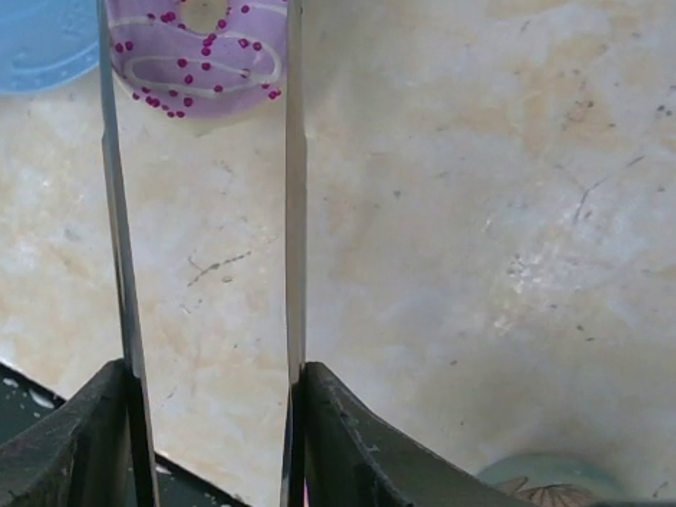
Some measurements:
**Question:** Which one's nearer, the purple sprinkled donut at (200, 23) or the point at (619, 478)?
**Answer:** The purple sprinkled donut at (200, 23) sits closer.

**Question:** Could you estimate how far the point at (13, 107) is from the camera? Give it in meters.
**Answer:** It's 0.259 m away.

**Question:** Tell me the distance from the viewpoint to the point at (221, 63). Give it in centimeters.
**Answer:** About 17.0 cm.

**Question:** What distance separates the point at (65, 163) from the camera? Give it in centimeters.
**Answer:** It's about 26.1 cm away.

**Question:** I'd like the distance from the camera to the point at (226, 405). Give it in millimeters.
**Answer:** Maybe 273 mm.

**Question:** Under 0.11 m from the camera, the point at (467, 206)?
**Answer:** No.

